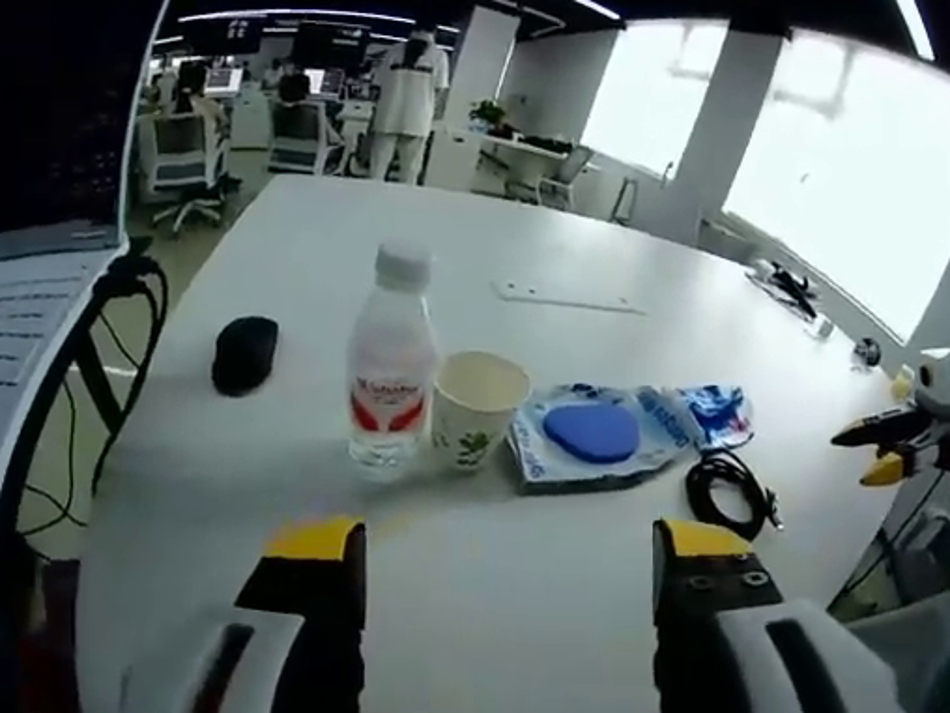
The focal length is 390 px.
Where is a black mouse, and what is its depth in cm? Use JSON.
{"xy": [247, 341], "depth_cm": 30.1}
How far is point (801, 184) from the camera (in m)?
2.029
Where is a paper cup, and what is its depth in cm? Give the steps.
Location: (481, 388)
Edges: (443, 462), (497, 355)
Span in the image = √((497 − 443)² + (462 − 355)²) = 120 px
Real span ≈ 9.4 cm
Distance from the camera = focal length × real span ÷ span in the image = 390 × 9.4 ÷ 120 = 30.6 cm
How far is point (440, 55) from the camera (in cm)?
217.4
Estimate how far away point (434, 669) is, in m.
0.176
